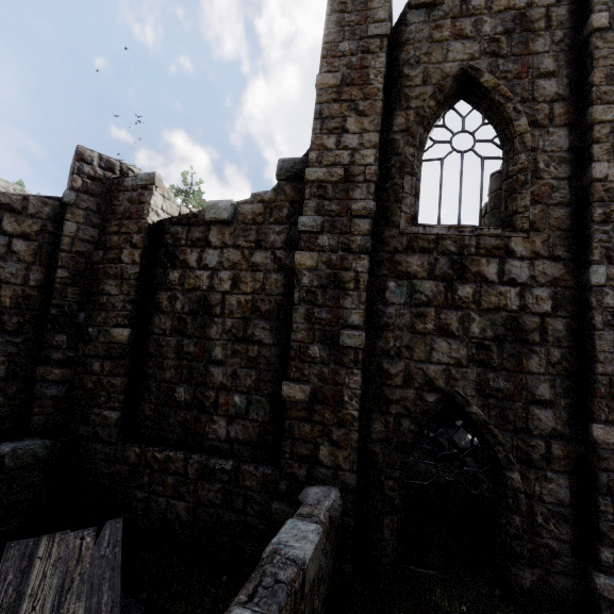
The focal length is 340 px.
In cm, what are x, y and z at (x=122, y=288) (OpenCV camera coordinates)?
(-384, -37, 721)

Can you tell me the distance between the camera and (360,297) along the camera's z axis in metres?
5.84

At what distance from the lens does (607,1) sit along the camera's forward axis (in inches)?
222

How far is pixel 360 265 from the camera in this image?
5.92 metres

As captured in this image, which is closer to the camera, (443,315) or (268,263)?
(443,315)

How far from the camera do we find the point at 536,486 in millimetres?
5090

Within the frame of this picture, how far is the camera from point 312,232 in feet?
20.5

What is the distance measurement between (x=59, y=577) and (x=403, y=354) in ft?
19.2

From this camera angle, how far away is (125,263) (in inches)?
287

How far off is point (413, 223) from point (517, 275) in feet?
6.50

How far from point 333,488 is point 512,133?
22.3 ft

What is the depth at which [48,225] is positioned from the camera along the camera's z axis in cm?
728

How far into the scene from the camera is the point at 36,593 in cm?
442

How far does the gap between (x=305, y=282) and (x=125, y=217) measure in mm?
4419

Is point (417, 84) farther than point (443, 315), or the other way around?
point (417, 84)

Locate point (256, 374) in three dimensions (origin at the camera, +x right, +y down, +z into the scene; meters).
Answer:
(-0.95, 1.28, 6.49)

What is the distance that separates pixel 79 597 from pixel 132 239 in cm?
599

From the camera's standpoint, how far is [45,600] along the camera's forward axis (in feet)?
14.3

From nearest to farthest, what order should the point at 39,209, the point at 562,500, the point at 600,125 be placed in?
the point at 562,500 → the point at 600,125 → the point at 39,209

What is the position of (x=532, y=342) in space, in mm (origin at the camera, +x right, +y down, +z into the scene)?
(3635, 571, 5398)

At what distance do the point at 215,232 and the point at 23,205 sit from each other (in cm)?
384

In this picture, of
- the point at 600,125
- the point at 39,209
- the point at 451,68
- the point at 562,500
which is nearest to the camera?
the point at 562,500

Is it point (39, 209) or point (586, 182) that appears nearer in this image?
point (586, 182)
